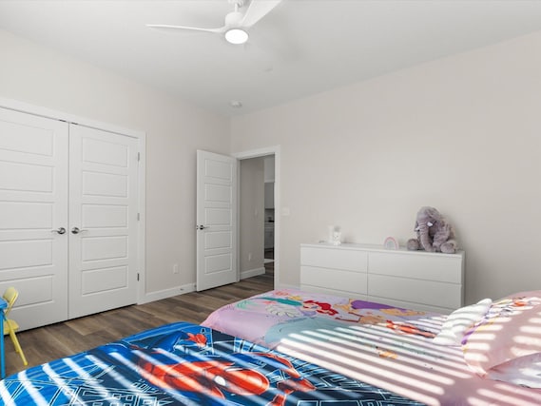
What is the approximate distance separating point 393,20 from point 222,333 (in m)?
2.80

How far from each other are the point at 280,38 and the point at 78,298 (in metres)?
3.39

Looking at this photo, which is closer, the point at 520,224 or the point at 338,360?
the point at 338,360

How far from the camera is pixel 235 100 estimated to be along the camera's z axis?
4435mm

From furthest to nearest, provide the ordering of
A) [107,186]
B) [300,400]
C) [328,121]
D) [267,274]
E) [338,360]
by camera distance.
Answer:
[267,274], [328,121], [107,186], [338,360], [300,400]

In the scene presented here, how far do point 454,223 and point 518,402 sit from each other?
2522 mm

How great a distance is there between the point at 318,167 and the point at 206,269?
2.18 metres

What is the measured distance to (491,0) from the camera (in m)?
2.46

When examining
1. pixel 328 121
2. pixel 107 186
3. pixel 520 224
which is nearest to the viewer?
pixel 520 224

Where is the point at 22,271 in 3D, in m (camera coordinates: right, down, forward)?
(-2.37, 0.65, 2.85)

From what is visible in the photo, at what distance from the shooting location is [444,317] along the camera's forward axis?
188 cm

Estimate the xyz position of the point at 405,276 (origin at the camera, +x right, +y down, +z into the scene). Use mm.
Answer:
(1339, 729, 3137)

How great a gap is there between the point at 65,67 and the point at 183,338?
3.17 m

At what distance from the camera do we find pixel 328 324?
1698 millimetres

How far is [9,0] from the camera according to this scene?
2351mm

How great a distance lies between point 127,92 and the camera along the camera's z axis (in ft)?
12.2

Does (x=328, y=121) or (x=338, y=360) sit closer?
(x=338, y=360)

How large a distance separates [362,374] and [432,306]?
6.95 ft

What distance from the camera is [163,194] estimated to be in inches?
161

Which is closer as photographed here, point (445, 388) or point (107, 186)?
point (445, 388)

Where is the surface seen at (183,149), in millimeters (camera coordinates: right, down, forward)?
(-1260, -764, 4380)

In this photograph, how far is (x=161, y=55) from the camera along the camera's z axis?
3.18 meters

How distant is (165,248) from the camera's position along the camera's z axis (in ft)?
13.6
